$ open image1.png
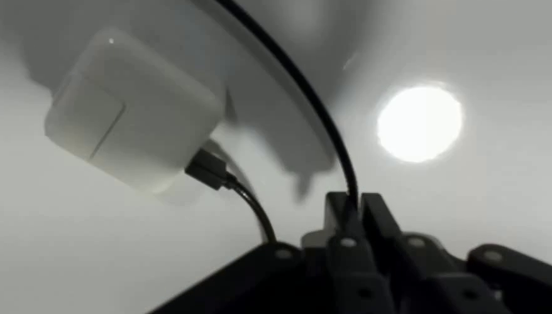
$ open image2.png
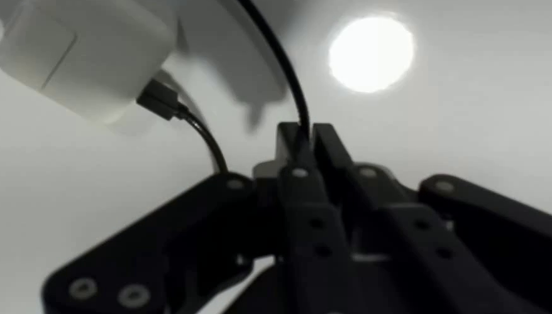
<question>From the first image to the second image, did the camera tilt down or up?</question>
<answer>Down.</answer>
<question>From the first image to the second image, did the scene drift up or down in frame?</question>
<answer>Up.</answer>
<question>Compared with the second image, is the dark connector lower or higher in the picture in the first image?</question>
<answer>Lower.</answer>
